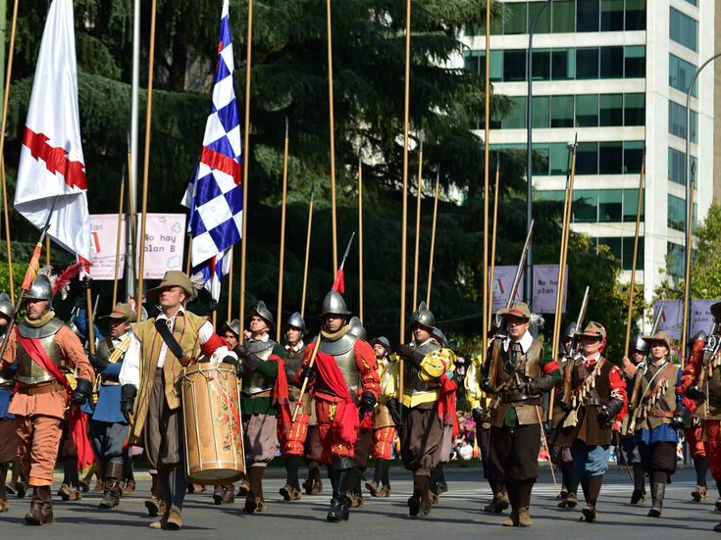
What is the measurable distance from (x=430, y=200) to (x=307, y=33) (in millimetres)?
5472

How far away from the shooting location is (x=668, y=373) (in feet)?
56.1

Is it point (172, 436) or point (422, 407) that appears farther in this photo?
point (422, 407)

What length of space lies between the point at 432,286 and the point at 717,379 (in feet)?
67.2

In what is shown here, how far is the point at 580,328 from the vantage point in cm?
1694

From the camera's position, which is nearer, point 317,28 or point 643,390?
point 643,390

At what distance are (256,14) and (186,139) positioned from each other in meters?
2.67

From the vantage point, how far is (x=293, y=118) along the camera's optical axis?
32394 millimetres

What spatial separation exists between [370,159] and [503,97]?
4.37 metres

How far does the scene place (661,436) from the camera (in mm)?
16952

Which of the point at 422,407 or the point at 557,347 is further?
the point at 557,347

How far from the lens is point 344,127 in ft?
109

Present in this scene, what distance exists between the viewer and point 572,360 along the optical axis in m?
16.1

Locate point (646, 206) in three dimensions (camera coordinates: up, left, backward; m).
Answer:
(2.98, -13.40, -80.47)

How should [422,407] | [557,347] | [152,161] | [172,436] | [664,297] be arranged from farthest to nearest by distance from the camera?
[664,297], [152,161], [557,347], [422,407], [172,436]

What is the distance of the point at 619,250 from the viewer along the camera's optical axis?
262 ft

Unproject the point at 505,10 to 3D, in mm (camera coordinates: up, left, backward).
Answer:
(5450, -3041, -35966)

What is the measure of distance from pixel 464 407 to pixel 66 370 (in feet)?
103

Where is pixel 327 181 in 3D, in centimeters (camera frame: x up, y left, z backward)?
(172, 65, -3335)

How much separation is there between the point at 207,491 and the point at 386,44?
15.5m

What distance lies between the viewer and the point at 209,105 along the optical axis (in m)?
31.1

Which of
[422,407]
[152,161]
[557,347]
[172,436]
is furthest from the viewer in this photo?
[152,161]

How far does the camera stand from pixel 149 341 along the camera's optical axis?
501 inches
